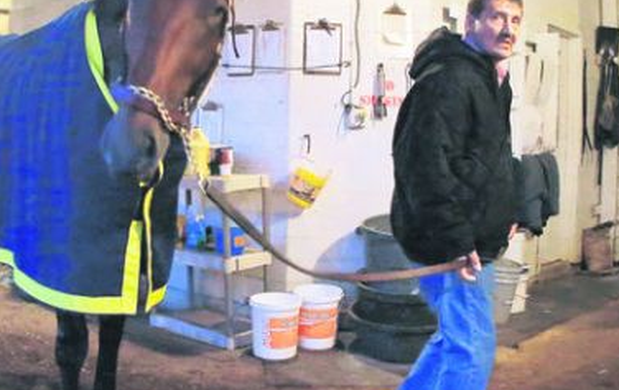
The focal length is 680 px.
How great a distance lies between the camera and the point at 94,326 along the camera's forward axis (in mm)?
2661

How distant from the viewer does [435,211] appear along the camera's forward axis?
6.89ft

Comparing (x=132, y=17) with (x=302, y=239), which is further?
(x=302, y=239)

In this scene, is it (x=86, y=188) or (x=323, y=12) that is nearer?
(x=86, y=188)

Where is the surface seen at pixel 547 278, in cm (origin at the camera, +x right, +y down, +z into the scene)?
(99, 35, 313)

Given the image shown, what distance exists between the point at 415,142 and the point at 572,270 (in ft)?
4.29

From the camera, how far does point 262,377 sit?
8.51ft

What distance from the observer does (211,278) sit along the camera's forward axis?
2.73 m

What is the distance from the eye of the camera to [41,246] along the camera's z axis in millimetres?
1735

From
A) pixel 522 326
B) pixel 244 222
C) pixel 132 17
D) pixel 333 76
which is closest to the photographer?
pixel 132 17

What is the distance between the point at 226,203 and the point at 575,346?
2.01 metres

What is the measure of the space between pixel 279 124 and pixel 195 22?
652mm

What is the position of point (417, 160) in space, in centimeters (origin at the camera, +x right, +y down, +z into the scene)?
(31, -10, 210)

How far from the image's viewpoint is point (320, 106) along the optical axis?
7.52 ft

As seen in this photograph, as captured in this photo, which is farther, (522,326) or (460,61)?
(522,326)

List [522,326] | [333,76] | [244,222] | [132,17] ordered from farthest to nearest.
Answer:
[522,326]
[333,76]
[244,222]
[132,17]

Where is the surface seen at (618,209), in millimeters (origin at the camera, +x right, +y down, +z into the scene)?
(1142, 53, 2819)

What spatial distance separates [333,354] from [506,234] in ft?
2.95

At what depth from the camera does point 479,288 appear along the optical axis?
87.1 inches

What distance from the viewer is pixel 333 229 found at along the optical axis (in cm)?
258

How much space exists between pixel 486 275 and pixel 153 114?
1206mm

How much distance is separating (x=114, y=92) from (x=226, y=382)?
1.36 metres

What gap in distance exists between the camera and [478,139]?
2.12 m
